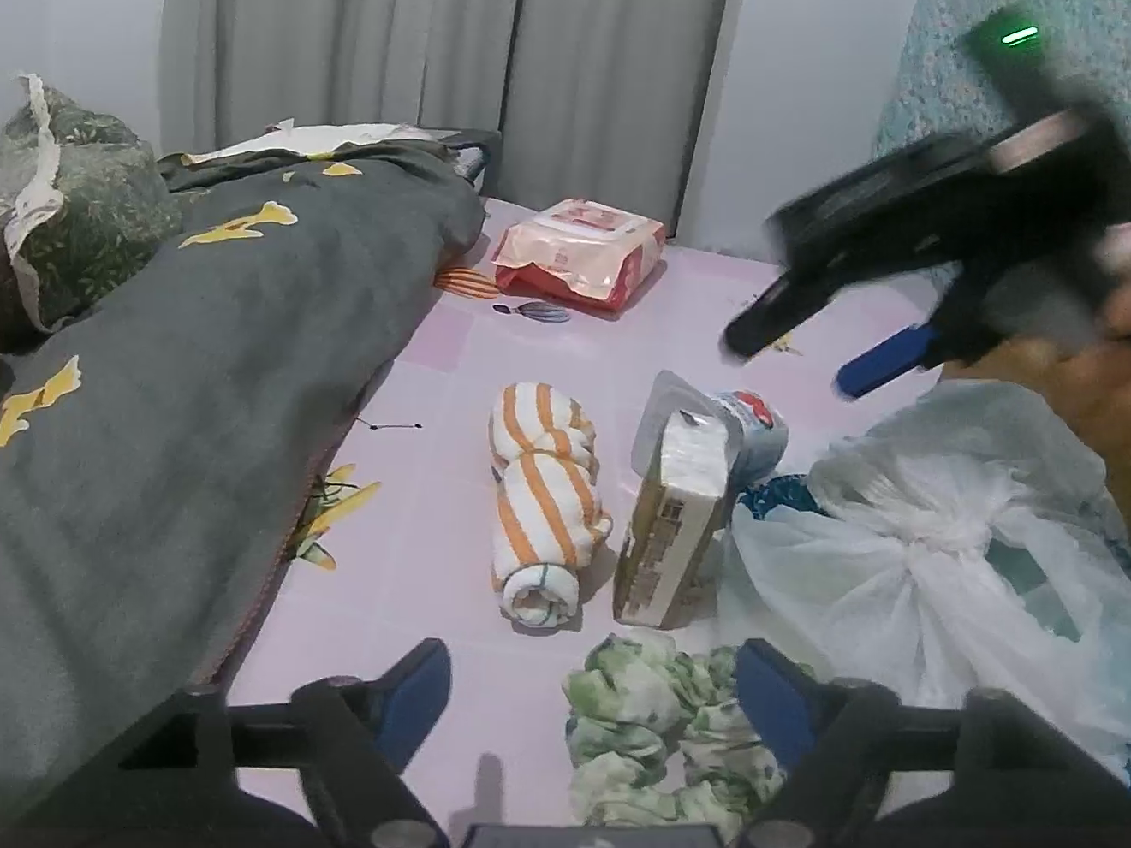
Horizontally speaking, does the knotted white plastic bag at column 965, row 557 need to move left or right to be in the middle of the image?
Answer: left
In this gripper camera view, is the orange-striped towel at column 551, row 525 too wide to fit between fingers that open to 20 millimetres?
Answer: yes
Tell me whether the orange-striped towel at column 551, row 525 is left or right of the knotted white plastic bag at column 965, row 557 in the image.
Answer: left
